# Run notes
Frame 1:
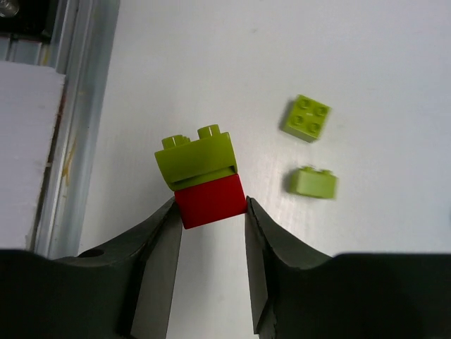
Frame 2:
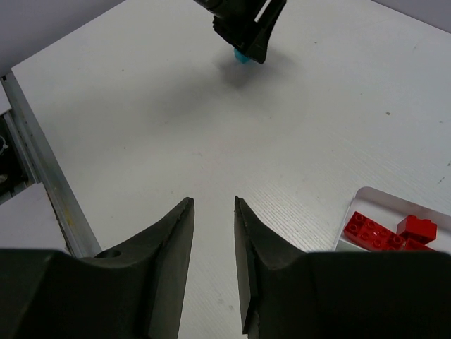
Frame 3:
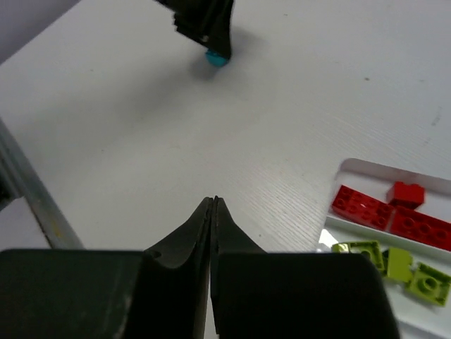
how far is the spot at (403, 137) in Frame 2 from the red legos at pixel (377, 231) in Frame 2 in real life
6.7 inches
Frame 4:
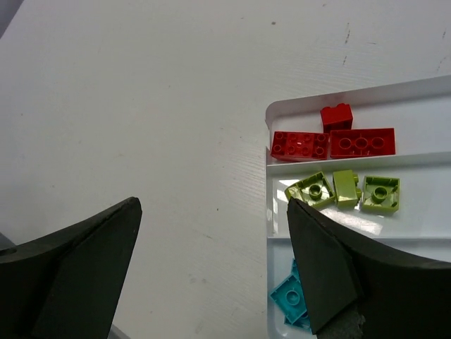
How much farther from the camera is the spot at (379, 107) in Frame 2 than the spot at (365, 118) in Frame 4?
4.9 inches
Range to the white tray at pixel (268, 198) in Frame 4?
13.0 inches
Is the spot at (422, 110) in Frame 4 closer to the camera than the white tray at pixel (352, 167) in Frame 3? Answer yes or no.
yes
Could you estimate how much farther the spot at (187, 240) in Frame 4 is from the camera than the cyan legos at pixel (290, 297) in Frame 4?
3.7 inches
